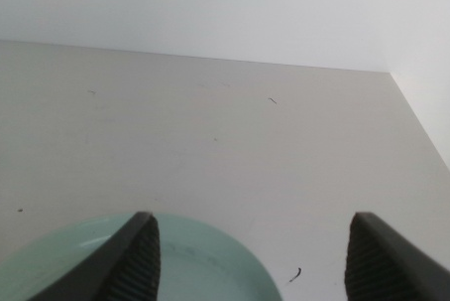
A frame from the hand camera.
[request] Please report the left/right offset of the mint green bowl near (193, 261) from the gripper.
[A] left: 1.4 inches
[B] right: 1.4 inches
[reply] A
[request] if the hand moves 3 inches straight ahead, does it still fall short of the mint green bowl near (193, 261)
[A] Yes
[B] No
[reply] A
